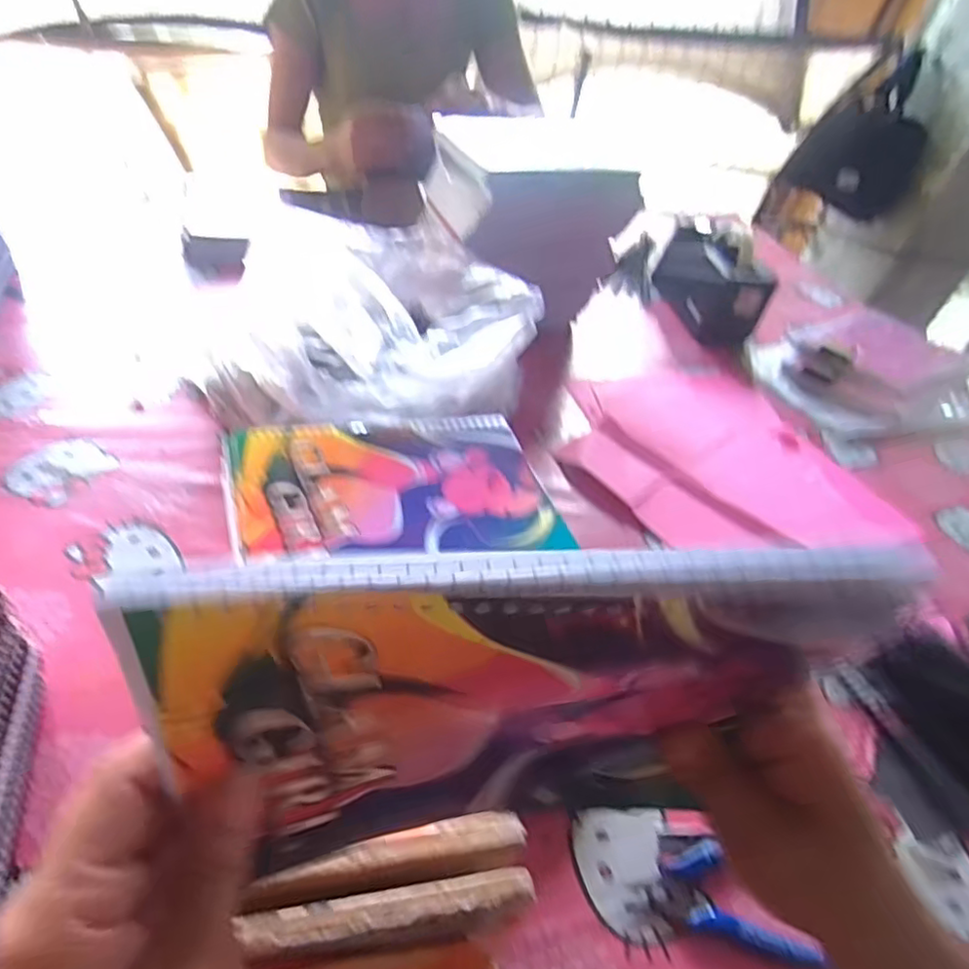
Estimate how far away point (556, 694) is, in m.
0.185
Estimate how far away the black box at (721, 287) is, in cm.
88.2
